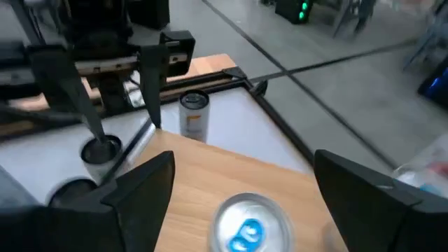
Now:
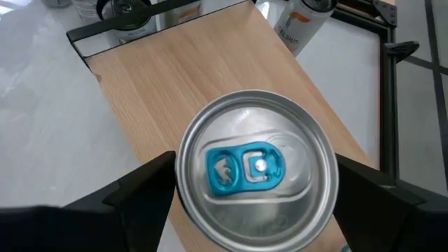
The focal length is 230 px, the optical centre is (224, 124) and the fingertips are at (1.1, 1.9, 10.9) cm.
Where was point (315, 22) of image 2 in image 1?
[204, 114]
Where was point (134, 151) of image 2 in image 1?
out of view
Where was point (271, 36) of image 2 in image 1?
[190, 143]
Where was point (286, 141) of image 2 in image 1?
[253, 211]
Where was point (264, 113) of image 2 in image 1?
[235, 206]
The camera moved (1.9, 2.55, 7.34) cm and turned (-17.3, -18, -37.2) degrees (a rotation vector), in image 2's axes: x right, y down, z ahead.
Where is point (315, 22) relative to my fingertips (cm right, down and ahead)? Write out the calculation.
Match in image 1: (204, 114)
Lens distortion: small
Without the rotation = (204, 114) rotated by (17.3, 18, 37.2) degrees = (308, 58)
Shift in y = 58 - 22 = 36 px
Pixels from centre = 58 - 124 = -66 px
Depth = (focal length * move down - pixels from centre * move ahead) / shift = (230 * 2.55 - (-66) * 7.34) / 36 = (586.5 - (-484.44)) / 36 = 1070.94 / 36 = 29.7 cm
Right of the camera ~ 11.9 cm
Down from the camera ~ -13.3 cm
Offset = (right, down, depth) - fingertips = (11.9, -13.3, 29.7) - (1.1, 1.9, 10.9) = (10.8, -15.2, 18.8) cm
Between the fingers? no
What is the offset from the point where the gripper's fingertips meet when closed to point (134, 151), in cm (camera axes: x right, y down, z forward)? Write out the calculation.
Match in image 1: out of view, so can't triangulate
Depth ~ 19.5 cm
Right of the camera = (x - centre x) * depth / focal length = (134 - 224) * 19.5 / 230 = -7.6 cm
Down from the camera = (y - centre y) * depth / focal length = (151 - 124) * 19.5 / 230 = 2.3 cm
Offset = (right, down, depth) - fingertips = (-7.6, 2.3, 19.5) - (1.1, 1.9, 10.9) = (-8.7, 0.4, 8.6) cm
Between the fingers? no
